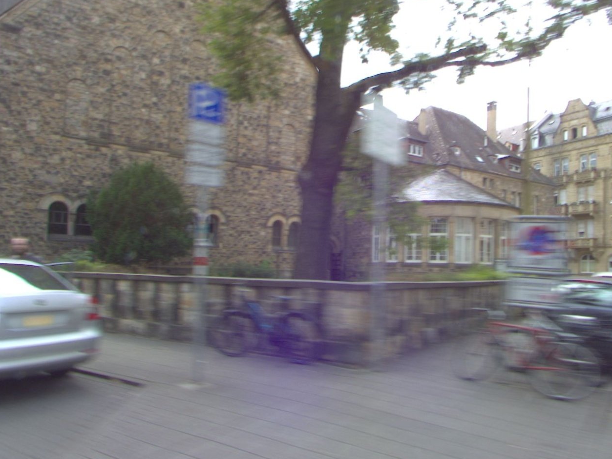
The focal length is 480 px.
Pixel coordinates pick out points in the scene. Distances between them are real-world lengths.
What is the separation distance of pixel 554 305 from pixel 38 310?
5.90 metres

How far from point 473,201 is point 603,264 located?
32922mm

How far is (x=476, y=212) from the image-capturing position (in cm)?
2633

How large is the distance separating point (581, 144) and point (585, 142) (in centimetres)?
42

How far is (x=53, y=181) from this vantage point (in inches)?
866

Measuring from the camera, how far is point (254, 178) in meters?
26.6

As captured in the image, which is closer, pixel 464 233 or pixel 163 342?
pixel 163 342

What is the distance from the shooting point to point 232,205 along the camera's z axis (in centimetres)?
2596

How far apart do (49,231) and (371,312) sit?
19.6 metres

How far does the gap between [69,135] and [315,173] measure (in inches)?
585

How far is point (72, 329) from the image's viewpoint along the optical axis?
5.51 metres

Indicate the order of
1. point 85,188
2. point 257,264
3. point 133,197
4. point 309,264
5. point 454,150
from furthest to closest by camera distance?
point 454,150
point 257,264
point 85,188
point 133,197
point 309,264

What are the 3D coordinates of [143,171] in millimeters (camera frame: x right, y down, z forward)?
(-7044, -2433, 21865)

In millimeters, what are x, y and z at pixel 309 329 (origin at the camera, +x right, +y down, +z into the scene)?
(59, 1363, 6732)

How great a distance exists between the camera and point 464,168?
36083 mm

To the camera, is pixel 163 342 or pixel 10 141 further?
pixel 10 141

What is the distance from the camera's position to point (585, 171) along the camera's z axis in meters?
51.0

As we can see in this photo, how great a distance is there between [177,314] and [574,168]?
56.1 m

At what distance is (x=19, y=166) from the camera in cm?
2145

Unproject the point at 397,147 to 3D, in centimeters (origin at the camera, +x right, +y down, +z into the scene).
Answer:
(131, -112, 676)

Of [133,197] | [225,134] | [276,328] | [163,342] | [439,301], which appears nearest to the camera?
[225,134]

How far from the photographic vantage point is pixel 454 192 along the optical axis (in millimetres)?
27453

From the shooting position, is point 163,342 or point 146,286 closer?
point 163,342
